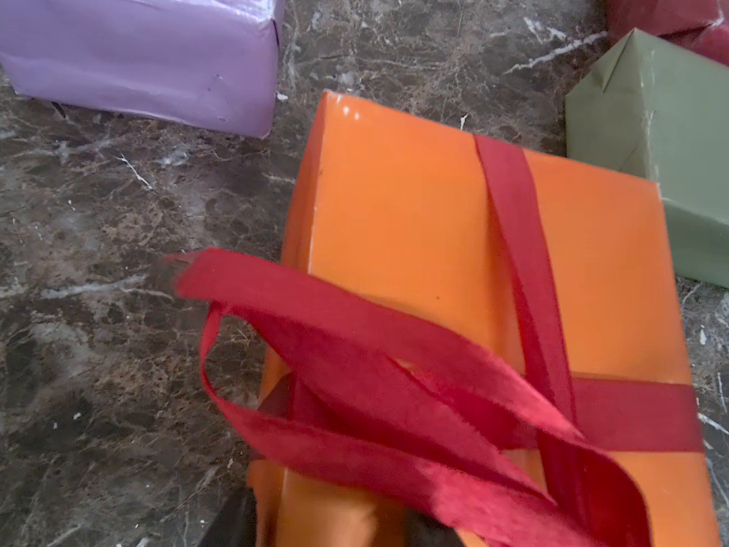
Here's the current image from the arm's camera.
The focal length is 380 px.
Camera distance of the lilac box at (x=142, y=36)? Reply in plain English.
Its depth is about 16.8 cm.
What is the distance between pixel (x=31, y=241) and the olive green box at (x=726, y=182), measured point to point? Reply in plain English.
40.7 cm or so.
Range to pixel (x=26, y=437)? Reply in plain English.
I'd say 15.1 cm.
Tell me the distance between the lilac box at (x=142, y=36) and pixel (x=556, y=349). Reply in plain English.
Straight line: 20.6 cm.
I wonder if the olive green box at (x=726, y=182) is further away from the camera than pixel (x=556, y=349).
Yes.
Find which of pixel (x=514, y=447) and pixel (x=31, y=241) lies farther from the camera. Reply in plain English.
Looks like pixel (x=31, y=241).
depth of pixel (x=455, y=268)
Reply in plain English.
Depth: 11.9 cm.
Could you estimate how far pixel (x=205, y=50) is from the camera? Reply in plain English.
I'd estimate 17.6 cm.
